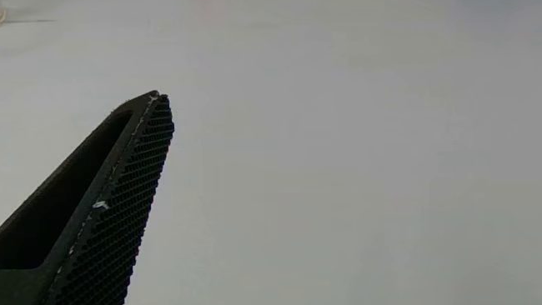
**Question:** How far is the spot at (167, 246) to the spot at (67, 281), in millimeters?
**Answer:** 206 mm

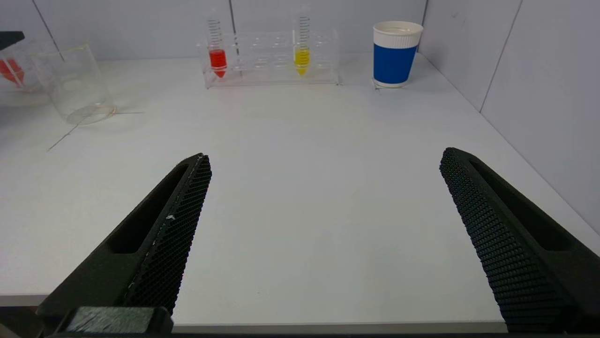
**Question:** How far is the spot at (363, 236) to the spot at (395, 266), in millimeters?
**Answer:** 38 mm

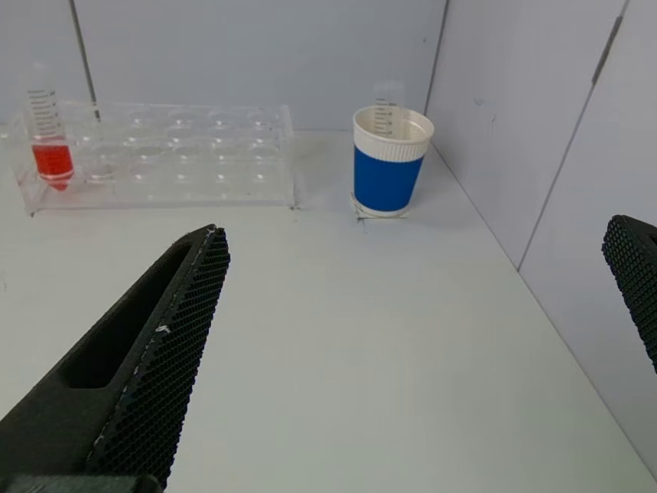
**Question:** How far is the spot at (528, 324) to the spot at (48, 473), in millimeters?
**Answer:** 387 mm

